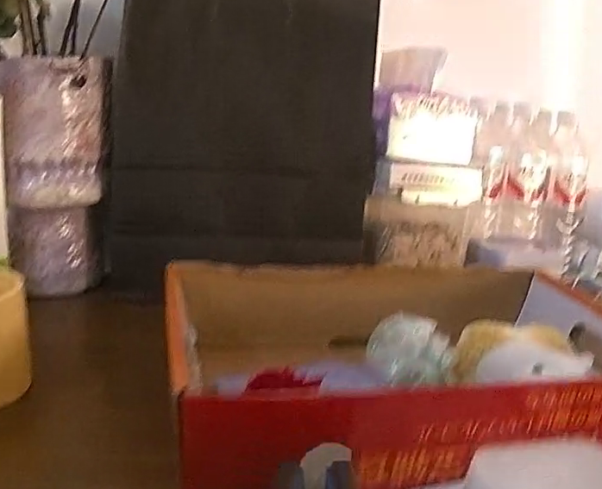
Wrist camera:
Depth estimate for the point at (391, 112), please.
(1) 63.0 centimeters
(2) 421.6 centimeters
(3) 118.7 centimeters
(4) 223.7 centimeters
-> (1) 63.0 centimeters
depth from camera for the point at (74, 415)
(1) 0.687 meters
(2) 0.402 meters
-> (2) 0.402 meters
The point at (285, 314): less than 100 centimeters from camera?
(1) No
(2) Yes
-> (2) Yes
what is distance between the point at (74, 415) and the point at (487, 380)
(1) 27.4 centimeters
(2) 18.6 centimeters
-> (1) 27.4 centimeters
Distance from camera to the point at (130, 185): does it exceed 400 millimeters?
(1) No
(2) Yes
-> (2) Yes
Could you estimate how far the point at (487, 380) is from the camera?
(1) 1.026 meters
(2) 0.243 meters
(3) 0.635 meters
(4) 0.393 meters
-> (4) 0.393 meters
